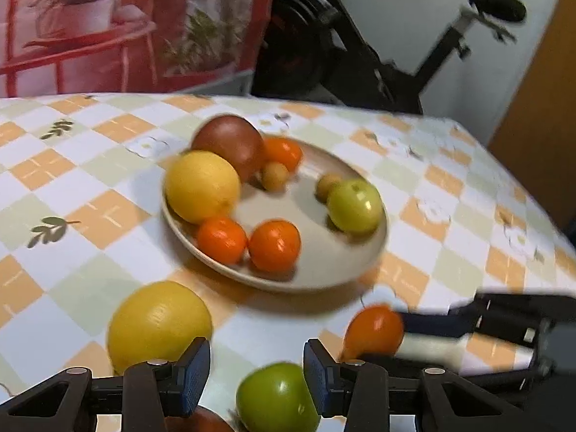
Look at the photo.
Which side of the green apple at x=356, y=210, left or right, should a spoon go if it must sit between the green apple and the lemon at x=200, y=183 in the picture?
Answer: left
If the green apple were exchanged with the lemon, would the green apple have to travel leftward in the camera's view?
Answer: yes
